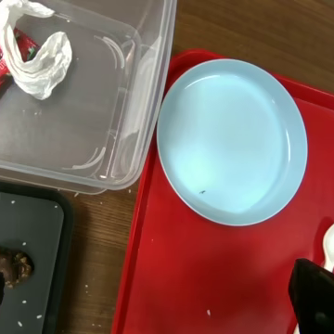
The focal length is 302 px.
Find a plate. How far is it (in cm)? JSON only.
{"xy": [231, 139], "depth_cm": 34.8}
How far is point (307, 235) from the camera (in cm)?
36.4
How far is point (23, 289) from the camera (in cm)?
27.9
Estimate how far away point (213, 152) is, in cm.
34.1
